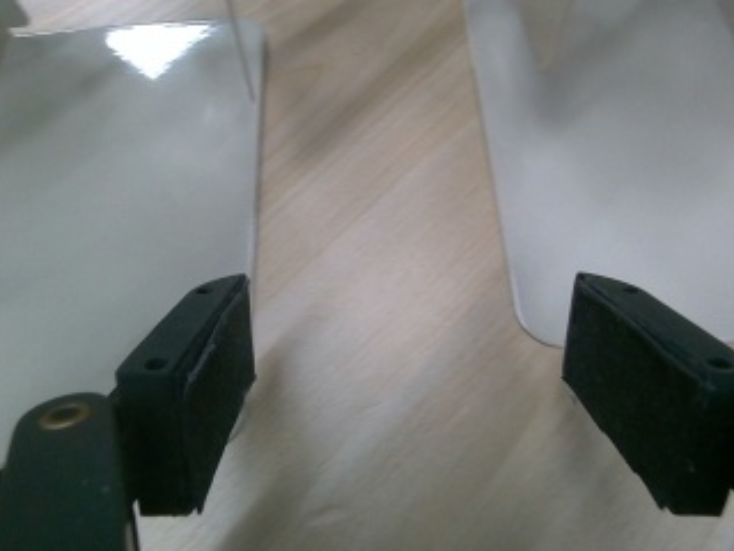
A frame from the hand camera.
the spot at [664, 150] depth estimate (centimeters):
15
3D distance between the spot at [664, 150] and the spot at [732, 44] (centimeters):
6
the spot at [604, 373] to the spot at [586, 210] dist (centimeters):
7
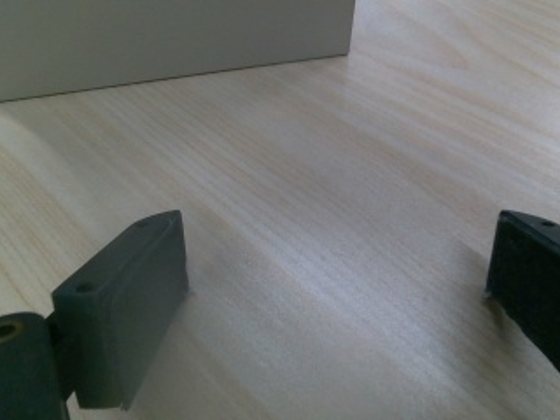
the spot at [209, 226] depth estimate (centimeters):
12
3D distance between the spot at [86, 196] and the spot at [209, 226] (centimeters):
4
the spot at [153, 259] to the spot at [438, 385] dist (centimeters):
8
